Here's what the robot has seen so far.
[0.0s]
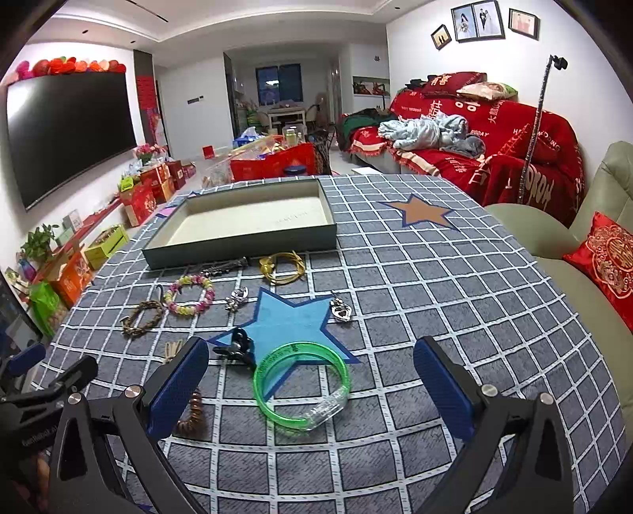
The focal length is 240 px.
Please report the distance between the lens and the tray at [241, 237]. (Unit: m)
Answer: About 0.305 m.
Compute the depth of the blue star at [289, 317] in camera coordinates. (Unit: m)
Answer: Looks like 0.239 m.
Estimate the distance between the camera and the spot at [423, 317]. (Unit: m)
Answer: I'd say 0.222 m.
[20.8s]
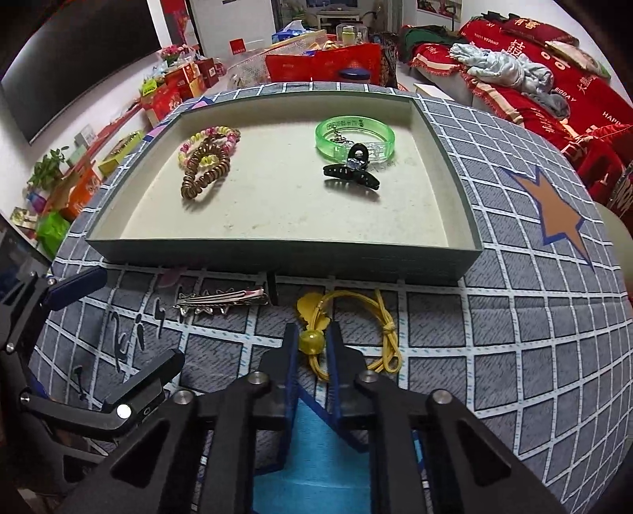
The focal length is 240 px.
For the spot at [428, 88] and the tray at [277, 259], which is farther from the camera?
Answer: The spot at [428, 88], it's more distant.
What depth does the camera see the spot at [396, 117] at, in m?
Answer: Depth: 0.224 m.
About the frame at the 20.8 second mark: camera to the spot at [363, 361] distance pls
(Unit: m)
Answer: I'd estimate 0.089 m.
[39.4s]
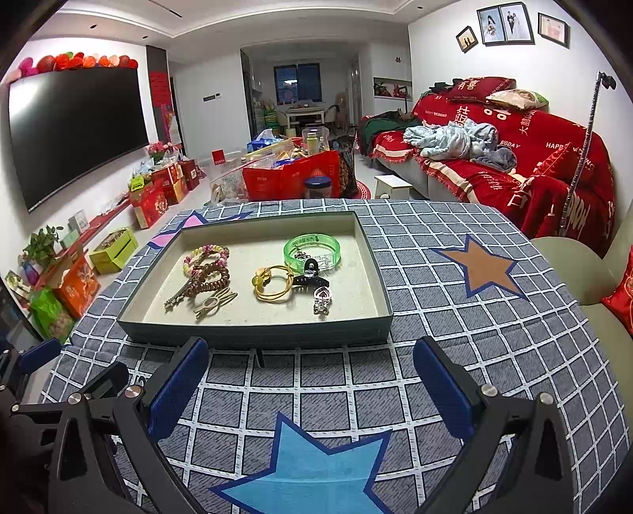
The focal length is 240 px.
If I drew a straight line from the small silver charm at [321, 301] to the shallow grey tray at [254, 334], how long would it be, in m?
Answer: Just about 0.082 m.
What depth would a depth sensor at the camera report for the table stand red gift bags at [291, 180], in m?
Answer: I'd say 0.751 m.
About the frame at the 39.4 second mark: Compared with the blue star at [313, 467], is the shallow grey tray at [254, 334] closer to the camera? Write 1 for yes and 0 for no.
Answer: 0
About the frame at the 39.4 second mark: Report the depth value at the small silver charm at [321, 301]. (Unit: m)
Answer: It's about 0.252 m away.
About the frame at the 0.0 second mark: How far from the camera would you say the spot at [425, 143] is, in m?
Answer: Estimated at 1.292 m.
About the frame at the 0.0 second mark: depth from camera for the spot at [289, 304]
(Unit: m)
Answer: Somewhere near 0.253 m.
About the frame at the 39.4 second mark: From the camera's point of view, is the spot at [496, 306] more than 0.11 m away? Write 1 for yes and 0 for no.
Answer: 1
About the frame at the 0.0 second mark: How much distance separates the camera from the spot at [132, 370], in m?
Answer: It's 0.185 m away.
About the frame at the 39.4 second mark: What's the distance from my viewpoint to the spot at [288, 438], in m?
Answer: Roughly 0.151 m from the viewpoint.
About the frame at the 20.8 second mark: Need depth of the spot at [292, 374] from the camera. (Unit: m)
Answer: Maybe 0.083 m.
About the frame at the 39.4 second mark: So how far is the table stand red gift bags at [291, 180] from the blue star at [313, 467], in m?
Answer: Around 0.757 m, point to point.
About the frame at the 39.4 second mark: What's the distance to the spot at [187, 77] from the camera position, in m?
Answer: The depth is 3.124 m.
